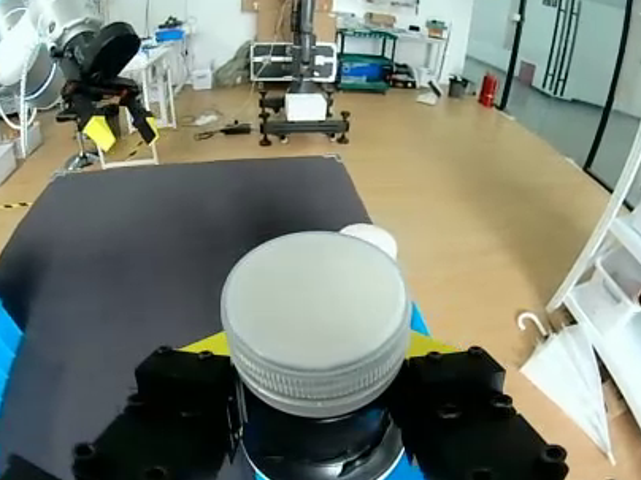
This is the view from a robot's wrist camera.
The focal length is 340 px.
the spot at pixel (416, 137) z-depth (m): 2.7
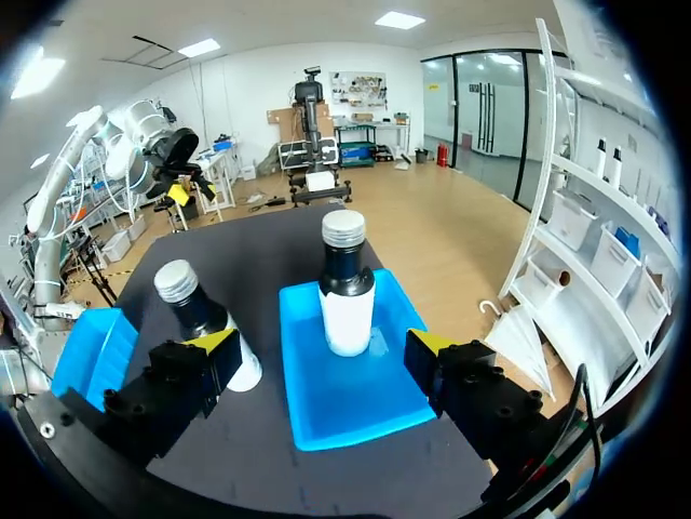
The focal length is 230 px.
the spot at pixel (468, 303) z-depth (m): 1.3
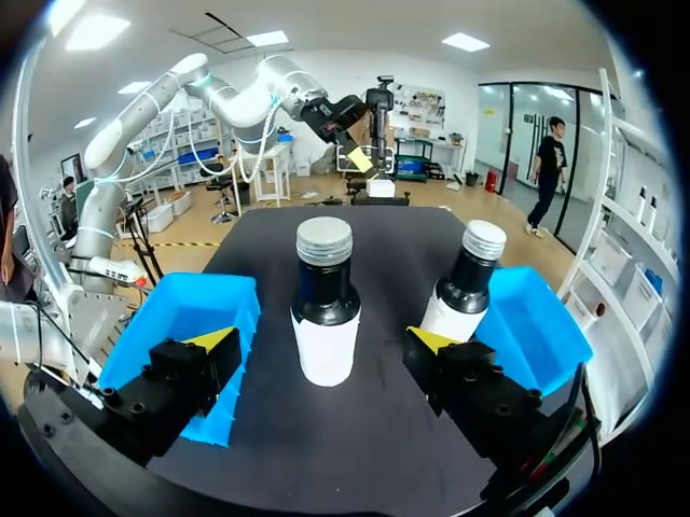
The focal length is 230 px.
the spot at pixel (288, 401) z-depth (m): 0.2
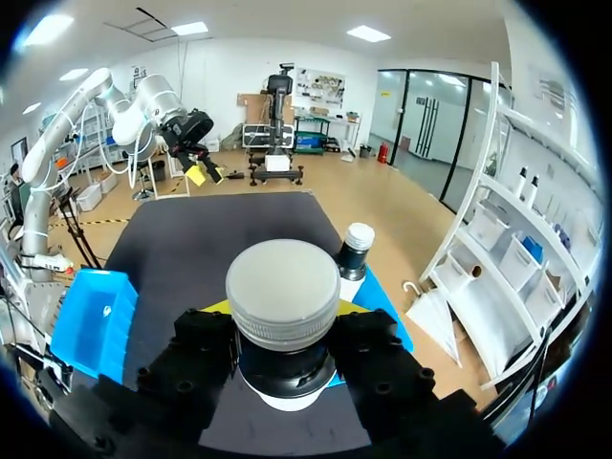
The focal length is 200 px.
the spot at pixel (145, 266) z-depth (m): 0.4
